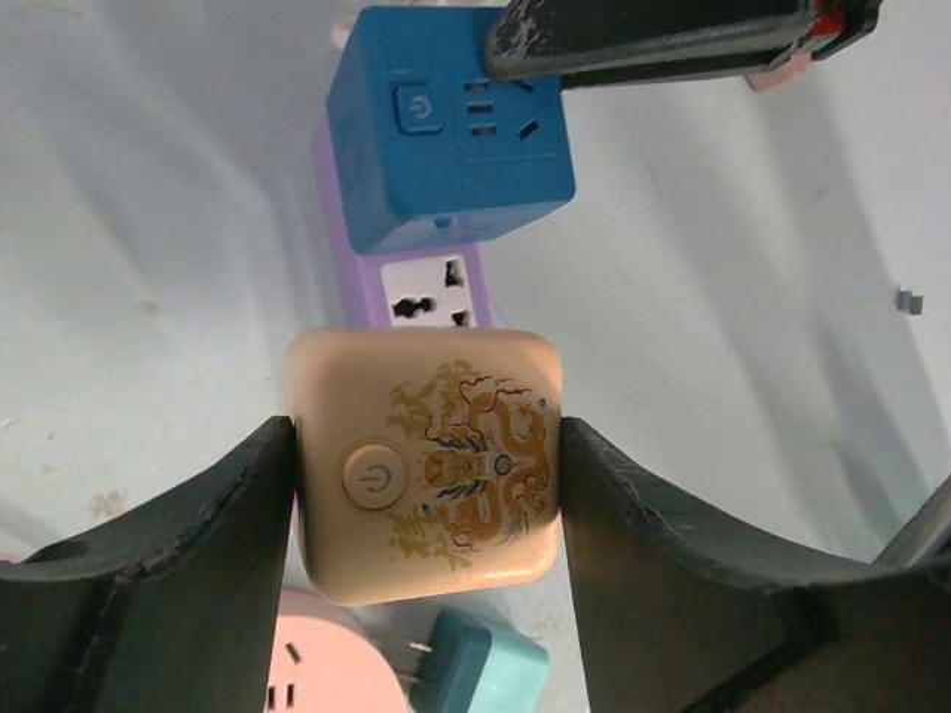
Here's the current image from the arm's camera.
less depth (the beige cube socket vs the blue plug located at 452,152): The beige cube socket
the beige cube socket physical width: 5.3 cm
